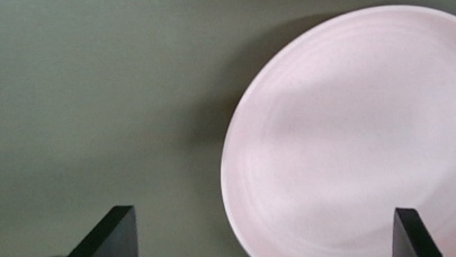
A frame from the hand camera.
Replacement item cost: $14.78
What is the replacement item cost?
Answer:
$14.78
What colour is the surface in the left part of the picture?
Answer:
The surface is a dull grey-green.
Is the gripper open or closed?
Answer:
Open
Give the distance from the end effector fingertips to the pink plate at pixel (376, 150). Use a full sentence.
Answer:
The distance from the fingertips to the pink plate at pixel (376, 150) is 6.0 in.
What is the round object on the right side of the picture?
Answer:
A plate
